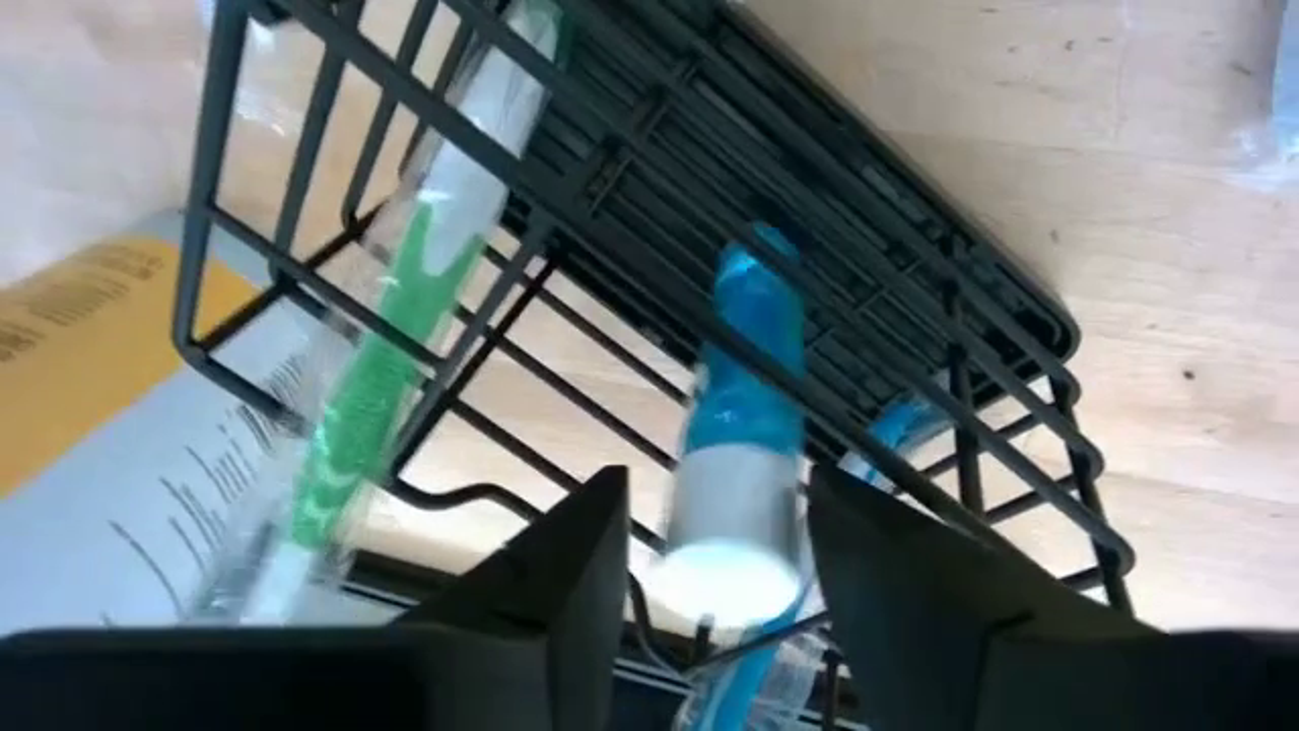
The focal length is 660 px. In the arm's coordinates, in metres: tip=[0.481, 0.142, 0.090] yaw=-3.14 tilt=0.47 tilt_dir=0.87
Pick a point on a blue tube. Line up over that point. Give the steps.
Blue tube: pixel (733, 447)
Going straight down, the gripper lands at: (715, 486)
Gap right in the image ≈ 0.002 m
Gap up in the image ≈ 0.007 m
Image right, in the arm's axes = (cos(yaw), sin(yaw)) = (cos(-3.14), sin(-3.14)) = (-1.000, -0.002)
Image up, in the arm's axes = (-sin(yaw), cos(yaw)) = (0.002, -1.000)
Move = gap right × image right + gap up × image up = 0.002 × (-1.000, -0.002) + 0.007 × (0.002, -1.000) = (-0.002, -0.007) m
Target = tip + move = (0.481, 0.142) + (-0.002, -0.007) = (0.479, 0.135) m
Length of the move = √((-0.002)² + (-0.007)²) = 0.007 m
Lined up already (within 0.02 m)? 0.007 < 0.02, so yes
